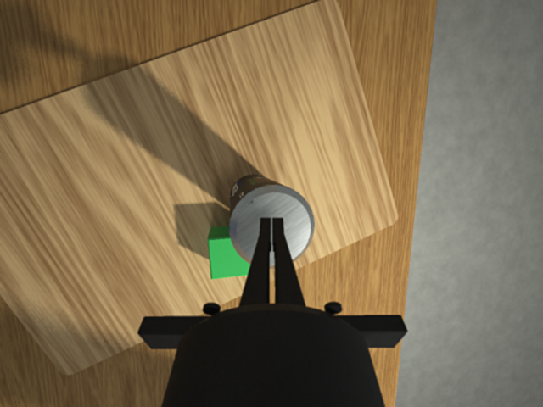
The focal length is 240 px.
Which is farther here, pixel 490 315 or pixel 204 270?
pixel 490 315

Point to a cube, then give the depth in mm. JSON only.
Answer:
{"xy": [224, 255], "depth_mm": 232}

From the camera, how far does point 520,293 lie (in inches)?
47.62

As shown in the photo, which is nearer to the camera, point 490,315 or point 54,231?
point 54,231

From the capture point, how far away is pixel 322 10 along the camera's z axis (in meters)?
0.248

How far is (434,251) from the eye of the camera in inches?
42.23

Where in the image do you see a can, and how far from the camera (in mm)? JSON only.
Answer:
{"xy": [271, 207], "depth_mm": 137}

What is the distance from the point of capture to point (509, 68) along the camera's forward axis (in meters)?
0.978

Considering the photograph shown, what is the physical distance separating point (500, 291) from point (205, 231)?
1.583 m

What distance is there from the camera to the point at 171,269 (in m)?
0.268

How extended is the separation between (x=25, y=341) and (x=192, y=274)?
190mm

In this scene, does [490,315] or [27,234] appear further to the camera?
[490,315]

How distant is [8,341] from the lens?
0.254m

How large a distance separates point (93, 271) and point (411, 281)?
1.210 metres

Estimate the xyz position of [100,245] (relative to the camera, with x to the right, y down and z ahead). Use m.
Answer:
(-0.182, 0.045, 0.251)

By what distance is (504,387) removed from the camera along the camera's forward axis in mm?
1311

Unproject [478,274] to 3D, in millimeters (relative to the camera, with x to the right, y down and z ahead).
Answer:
(1006, 343, 1140)

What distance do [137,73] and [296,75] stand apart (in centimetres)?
16.1

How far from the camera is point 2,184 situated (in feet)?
0.743
